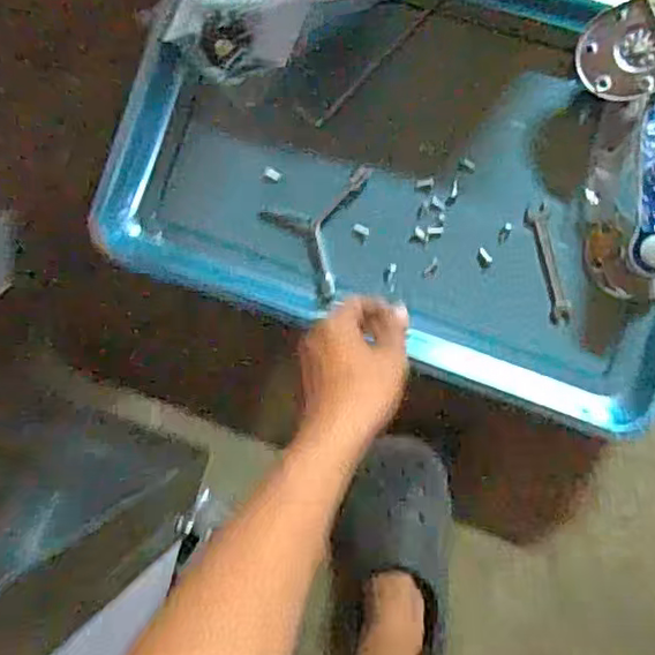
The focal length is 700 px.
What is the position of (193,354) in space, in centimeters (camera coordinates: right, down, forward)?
(-14.4, 2.8, 76.3)

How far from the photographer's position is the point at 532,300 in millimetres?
677

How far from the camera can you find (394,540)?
69.9 cm

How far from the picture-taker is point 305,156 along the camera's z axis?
0.707 metres

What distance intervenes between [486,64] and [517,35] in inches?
1.47

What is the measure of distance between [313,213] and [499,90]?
8.63 inches

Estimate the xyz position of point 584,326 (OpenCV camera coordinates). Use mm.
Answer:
(246, -1, 663)

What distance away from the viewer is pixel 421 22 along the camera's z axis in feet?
2.130

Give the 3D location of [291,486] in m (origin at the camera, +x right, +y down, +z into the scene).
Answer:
(-0.021, 0.092, 0.416)

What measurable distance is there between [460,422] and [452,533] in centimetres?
11.5

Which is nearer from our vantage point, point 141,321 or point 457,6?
point 457,6

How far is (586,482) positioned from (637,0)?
467 mm

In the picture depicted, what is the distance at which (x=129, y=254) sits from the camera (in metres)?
0.720

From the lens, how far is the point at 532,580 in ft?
2.423

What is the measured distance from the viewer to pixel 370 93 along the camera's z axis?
0.681m

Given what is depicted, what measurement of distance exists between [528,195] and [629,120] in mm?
112

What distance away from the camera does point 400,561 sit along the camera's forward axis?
2.278 ft

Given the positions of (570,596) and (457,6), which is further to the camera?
(570,596)

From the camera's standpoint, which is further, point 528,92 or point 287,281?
point 287,281

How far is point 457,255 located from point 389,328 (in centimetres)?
20.9

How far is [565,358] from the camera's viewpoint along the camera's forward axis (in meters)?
0.667
